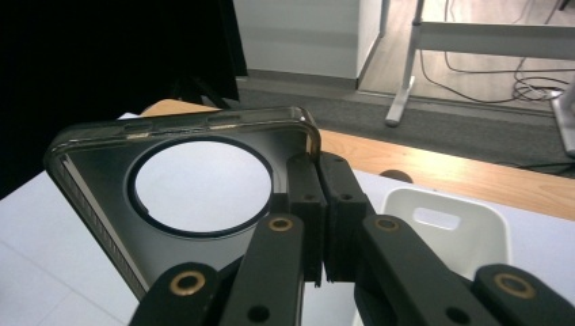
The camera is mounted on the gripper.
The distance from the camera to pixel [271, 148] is 0.10 metres.
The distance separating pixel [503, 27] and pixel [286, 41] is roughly 1.16 metres.
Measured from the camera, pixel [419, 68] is 2.02 metres away.
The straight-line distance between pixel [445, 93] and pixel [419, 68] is 0.33 metres.
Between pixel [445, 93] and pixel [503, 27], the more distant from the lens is pixel [445, 93].
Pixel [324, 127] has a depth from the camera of 1.65 metres.
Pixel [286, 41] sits 1.88 metres from the camera.
